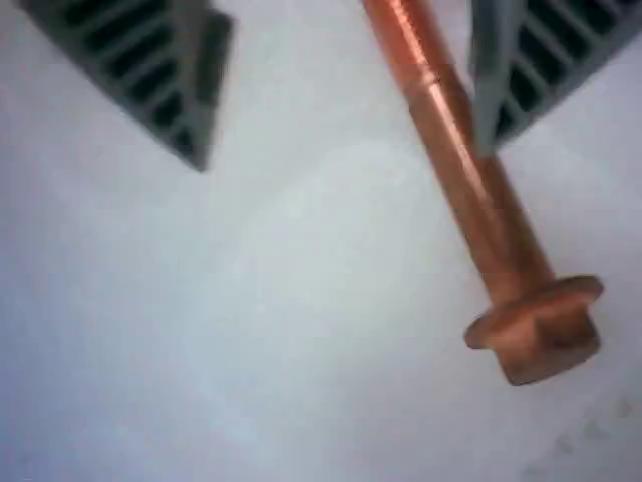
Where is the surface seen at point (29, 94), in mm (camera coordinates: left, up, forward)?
(80, 40, 130)

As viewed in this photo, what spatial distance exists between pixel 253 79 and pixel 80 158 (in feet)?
0.187

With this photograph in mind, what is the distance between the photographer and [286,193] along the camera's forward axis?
0.153 metres

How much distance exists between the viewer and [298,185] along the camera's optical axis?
6.03 inches

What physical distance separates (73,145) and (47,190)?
0.051 feet

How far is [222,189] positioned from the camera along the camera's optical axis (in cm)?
14.8

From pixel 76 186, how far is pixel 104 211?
1.1cm

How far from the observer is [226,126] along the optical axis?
144mm

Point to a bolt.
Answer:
[471,201]

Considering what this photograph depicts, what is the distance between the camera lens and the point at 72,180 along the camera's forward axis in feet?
0.452

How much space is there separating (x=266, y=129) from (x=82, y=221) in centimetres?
6.4

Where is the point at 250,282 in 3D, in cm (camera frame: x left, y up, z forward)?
(2.1, -1.6, 15.6)

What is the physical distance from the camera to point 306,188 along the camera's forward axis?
0.505ft

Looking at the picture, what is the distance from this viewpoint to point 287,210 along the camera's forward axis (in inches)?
6.07

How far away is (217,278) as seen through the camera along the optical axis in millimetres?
154
